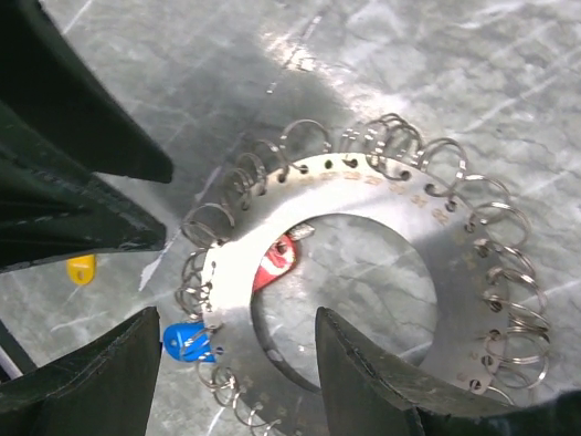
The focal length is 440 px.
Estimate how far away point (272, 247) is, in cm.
21.2
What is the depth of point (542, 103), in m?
0.166
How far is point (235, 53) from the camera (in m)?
0.219
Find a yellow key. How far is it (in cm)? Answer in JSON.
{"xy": [82, 266], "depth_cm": 27.0}
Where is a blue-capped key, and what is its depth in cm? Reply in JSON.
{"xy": [185, 340], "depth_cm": 23.8}
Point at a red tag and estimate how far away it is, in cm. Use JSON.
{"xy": [281, 257], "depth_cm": 21.1}
